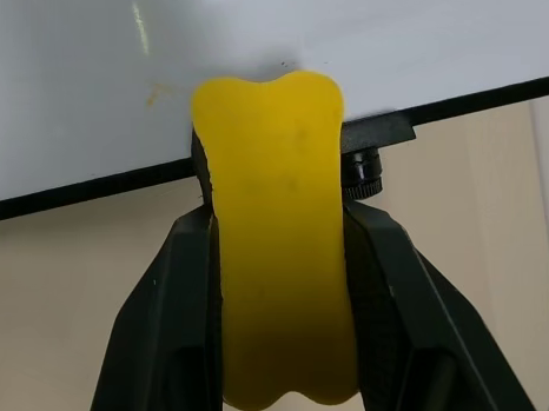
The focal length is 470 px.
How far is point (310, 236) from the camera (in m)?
0.08
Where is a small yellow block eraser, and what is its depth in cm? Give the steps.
Pixel: (270, 133)
Opposite edges: (265, 82), (289, 391)
Size in the image = sqrt((289 - 265)**2 + (391 - 82)**2) = 310 px
Real size ~ 5.5 cm
Depth = focal length * real size / size in the image = 470 * 5.5 / 310 = 8.3 cm
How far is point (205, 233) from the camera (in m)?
0.08
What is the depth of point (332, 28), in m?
0.10
